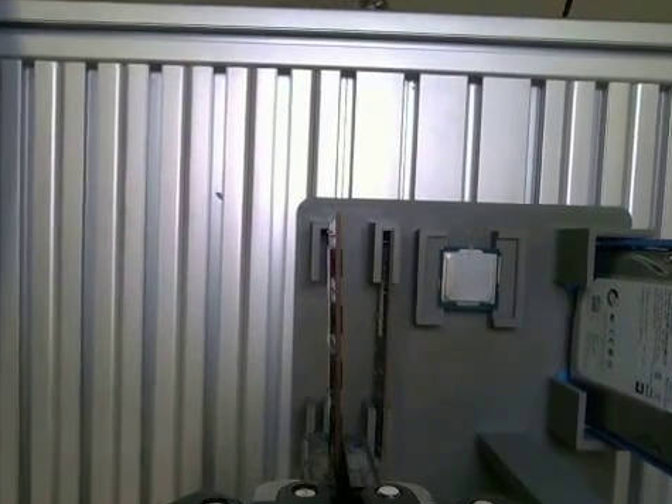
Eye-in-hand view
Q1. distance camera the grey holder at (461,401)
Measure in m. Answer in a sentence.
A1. The estimated depth of the grey holder at (461,401) from the camera is 0.351 metres.

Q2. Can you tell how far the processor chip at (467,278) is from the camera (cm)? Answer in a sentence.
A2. Seen from the camera, the processor chip at (467,278) lies at a depth of 33.8 centimetres.

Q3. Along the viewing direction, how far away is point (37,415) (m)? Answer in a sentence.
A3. The z-distance from the camera to point (37,415) is 0.337 metres.

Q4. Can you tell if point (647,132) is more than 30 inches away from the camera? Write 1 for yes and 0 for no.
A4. 0

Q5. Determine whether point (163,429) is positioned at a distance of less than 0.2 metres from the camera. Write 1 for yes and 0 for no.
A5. 0

